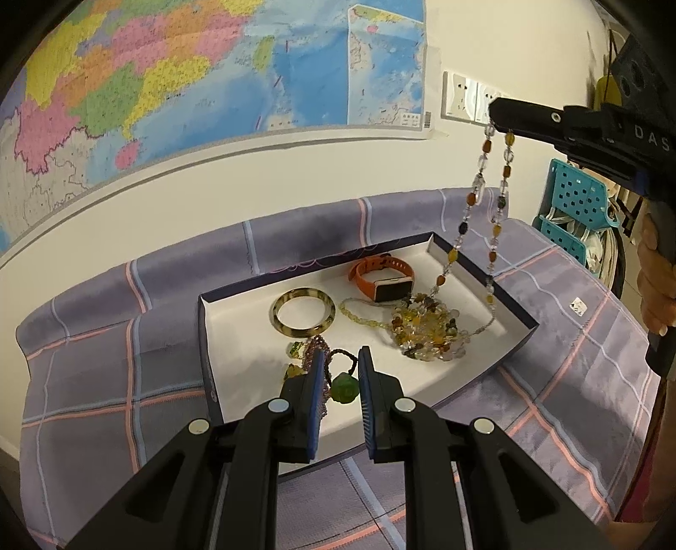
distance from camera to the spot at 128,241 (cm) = 25.0
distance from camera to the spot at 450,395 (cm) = 16.3
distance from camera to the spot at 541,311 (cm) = 26.0
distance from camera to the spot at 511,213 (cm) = 59.9
